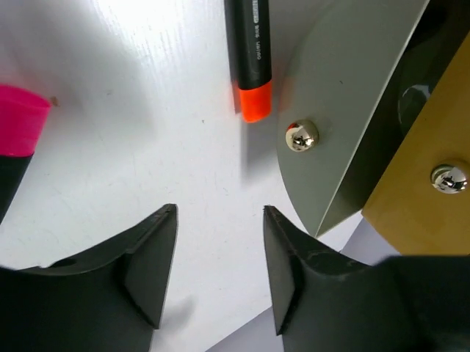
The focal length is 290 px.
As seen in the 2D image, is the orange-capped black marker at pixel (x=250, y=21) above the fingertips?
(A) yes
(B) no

(A) yes

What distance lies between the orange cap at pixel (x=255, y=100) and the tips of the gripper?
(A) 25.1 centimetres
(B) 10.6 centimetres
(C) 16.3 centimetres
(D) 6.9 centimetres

(B) 10.6 centimetres

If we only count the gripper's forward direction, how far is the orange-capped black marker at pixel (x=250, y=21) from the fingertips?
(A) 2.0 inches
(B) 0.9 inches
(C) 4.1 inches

(C) 4.1 inches

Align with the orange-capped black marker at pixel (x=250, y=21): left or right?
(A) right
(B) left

(A) right

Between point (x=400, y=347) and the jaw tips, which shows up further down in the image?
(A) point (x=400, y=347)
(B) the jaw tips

(A) point (x=400, y=347)

